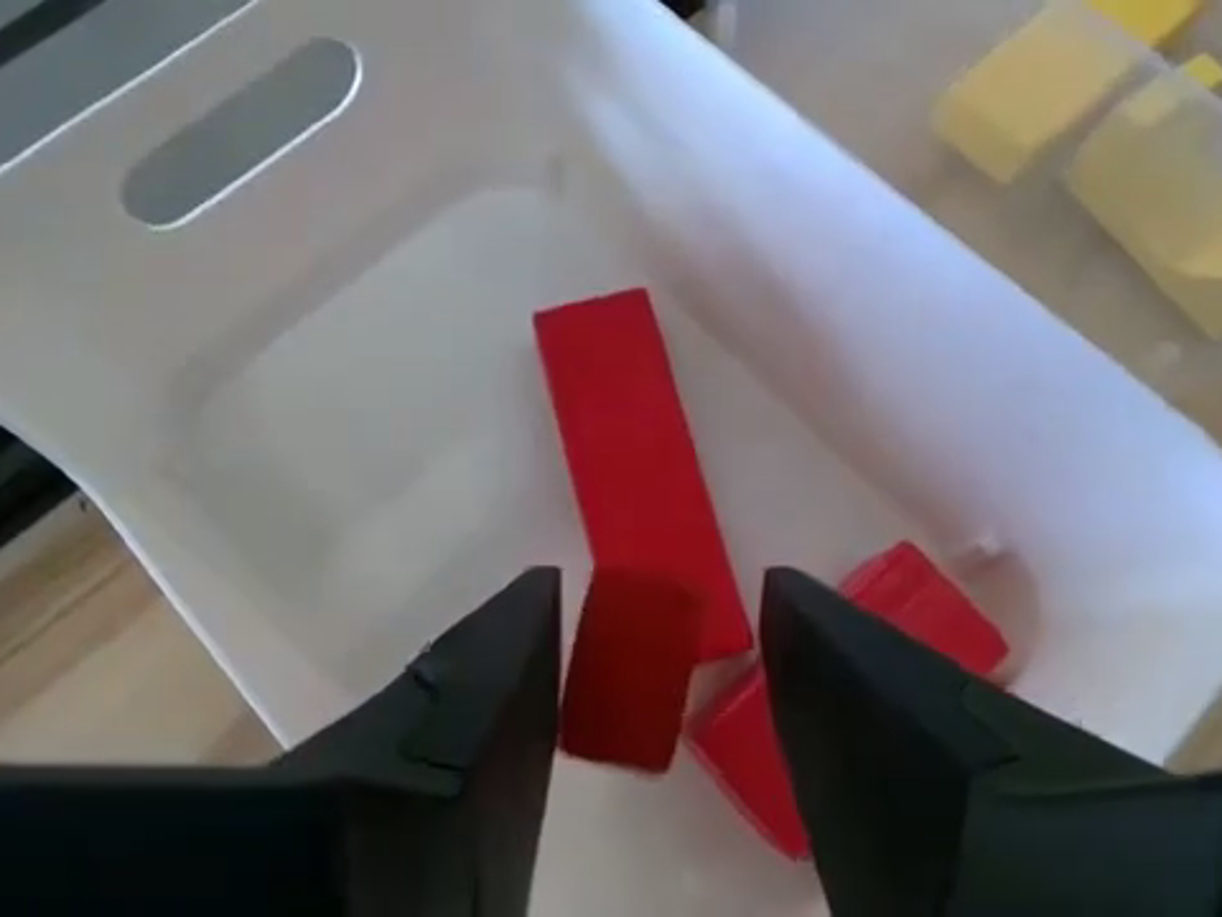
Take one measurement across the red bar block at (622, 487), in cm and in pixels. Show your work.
Actual span ≈ 2.8 cm
Opposite edges: (578, 501), (695, 466)
Span in the image = √((695 − 578)² + (501 − 466)²) = 122 px
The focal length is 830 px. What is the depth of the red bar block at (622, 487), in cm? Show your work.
Depth = focal length × actual span / span in the image = 830 × 2.8 / 122 = 19.0 cm
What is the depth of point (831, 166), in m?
0.143
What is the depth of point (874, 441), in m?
0.194
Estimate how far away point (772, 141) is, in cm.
15.0
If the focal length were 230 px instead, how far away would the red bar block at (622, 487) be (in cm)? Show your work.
Depth = focal length × actual span / span in the image = 230 × 2.8 / 122 = 5.3 cm
